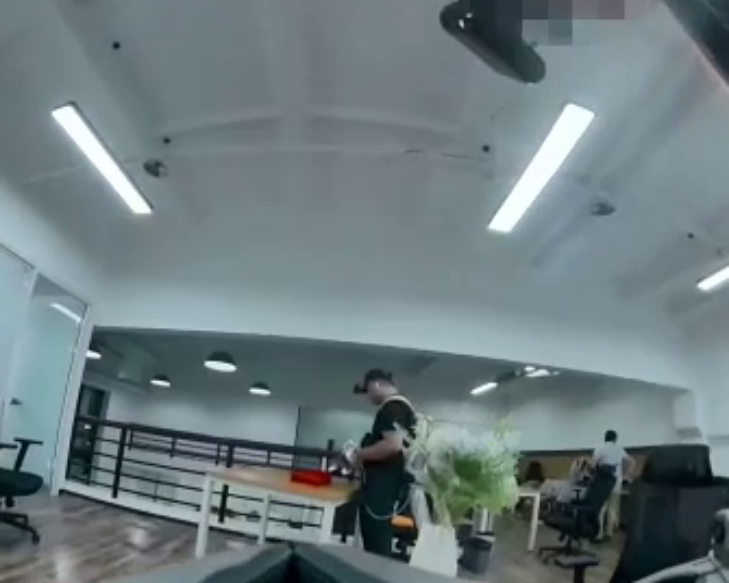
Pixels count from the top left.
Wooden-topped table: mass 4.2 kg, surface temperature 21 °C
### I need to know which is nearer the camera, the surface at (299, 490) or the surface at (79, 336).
the surface at (299, 490)

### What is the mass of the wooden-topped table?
4.2 kg

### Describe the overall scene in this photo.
This is an indoor office-like space with a white ceiling, long bright lights and a dark wood-look floor. A person in dark clothes and a cap stands at a table near a dark railing, with a bunch of pale flowers and greenery close by. Office chairs stand around the room, and another person in a light top is further back on the right.

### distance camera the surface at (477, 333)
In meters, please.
3.52 metres

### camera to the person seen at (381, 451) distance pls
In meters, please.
1.76 metres

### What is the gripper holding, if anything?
Nothing that can be seen

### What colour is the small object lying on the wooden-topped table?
Red

